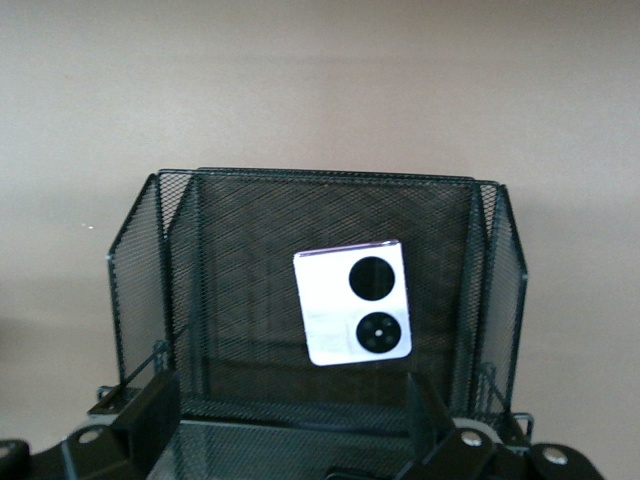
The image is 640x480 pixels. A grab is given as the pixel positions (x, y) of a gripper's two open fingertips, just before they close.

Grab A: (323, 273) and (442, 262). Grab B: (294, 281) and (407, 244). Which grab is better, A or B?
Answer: B

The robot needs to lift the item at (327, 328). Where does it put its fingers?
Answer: [[297, 299], [413, 285]]

